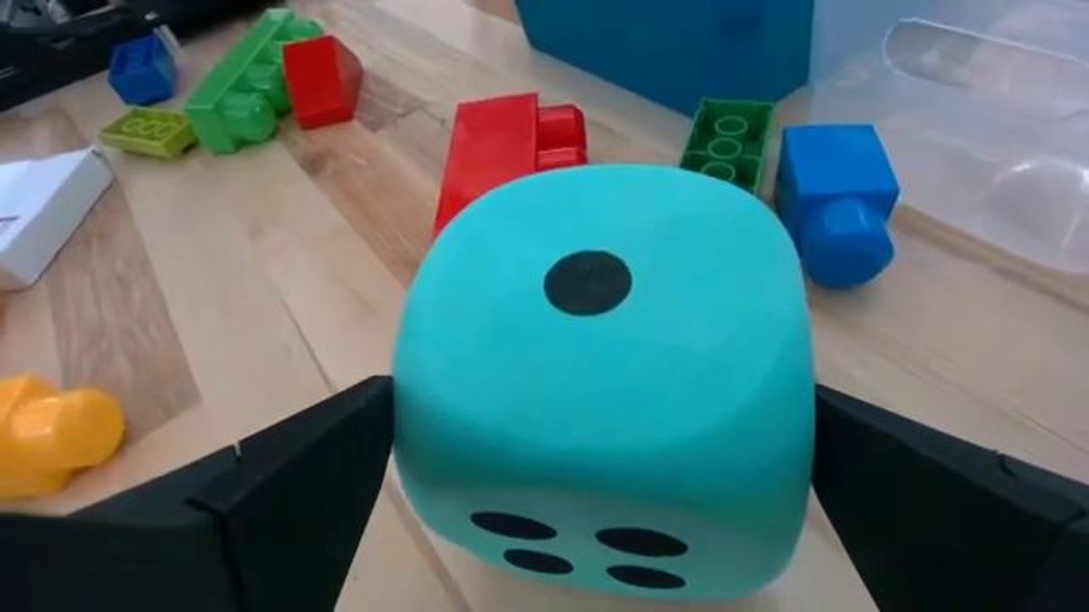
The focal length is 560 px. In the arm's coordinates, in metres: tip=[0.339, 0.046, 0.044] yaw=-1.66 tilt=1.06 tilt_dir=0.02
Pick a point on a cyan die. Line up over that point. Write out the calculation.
Cyan die: pixel (599, 383)
Where the gripper would land: (599, 402)
Gap right in the image: about 0.002 m
Gap up in the image: about -0.009 m, ignoring height (the point only appears above the landing spot because of the viewpoint)
Image right, in the arm's axes = (cos(yaw), sin(yaw)) = (cos(-1.66), sin(-1.66)) = (-0.089, -0.996)
Image up, in the arm's axes = (-sin(yaw), cos(yaw)) = (0.996, -0.089)
Move = gap right * image right + gap up * image up = 0.002 * (-0.089, -0.996) + (-0.009) * (0.996, -0.089) = (-0.009, -0.001) m
New position = tip + move = (0.339, 0.046) + (-0.009, -0.001) = (0.330, 0.045) m
Distance to move = sqrt((-0.009)^2 + (-0.001)^2) = 0.009 m
Already lined up (within 0.02 m)? 0.009 < 0.02, so yes
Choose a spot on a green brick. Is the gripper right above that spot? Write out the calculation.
Green brick: pixel (729, 138)
Where the gripper would land: (599, 402)
Gap right in the image: about 0.057 m
Gap up in the image: about 0.143 m
Image right, in the arm's axes = (cos(yaw), sin(yaw)) = (cos(-1.66), sin(-1.66)) = (-0.089, -0.996)
Image up, in the arm's axes = (-sin(yaw), cos(yaw)) = (0.996, -0.089)
Move = gap right * image right + gap up * image up = 0.057 * (-0.089, -0.996) + 0.143 * (0.996, -0.089) = (0.137, -0.069) m
New position = tip + move = (0.339, 0.046) + (0.137, -0.069) = (0.476, -0.023) m
Distance to move = sqrt(0.137^2 + (-0.069)^2) = 0.153 m
Lined up (within 0.02 m)? 0.153 >= 0.02, so no
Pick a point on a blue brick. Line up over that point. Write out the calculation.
Blue brick: pixel (836, 201)
Where the gripper would land: (599, 402)
Gap right in the image: about 0.080 m
Gap up in the image: about 0.091 m
Image right, in the arm's axes = (cos(yaw), sin(yaw)) = (cos(-1.66), sin(-1.66)) = (-0.089, -0.996)
Image up, in the arm's axes = (-sin(yaw), cos(yaw)) = (0.996, -0.089)
Move = gap right * image right + gap up * image up = 0.080 * (-0.089, -0.996) + 0.091 * (0.996, -0.089) = (0.084, -0.088) m
New position = tip + move = (0.339, 0.046) + (0.084, -0.088) = (0.423, -0.042) m
Distance to move = sqrt(0.084^2 + (-0.088)^2) = 0.122 m
Already lined up (within 0.02 m)? 0.122 >= 0.02, so no
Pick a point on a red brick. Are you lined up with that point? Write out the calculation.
Red brick: pixel (507, 145)
Where the gripper would land: (599, 402)
Gap right in the image: about -0.034 m
Gap up in the image: about 0.145 m
Image right, in the arm's axes = (cos(yaw), sin(yaw)) = (cos(-1.66), sin(-1.66)) = (-0.089, -0.996)
Image up, in the arm's axes = (-sin(yaw), cos(yaw)) = (0.996, -0.089)
Move = gap right * image right + gap up * image up = -0.034 * (-0.089, -0.996) + 0.145 * (0.996, -0.089) = (0.147, 0.021) m
New position = tip + move = (0.339, 0.046) + (0.147, 0.021) = (0.486, 0.067) m
Distance to move = sqrt(0.147^2 + 0.021^2) = 0.148 m
Lined up (within 0.02 m)? 0.148 >= 0.02, so no
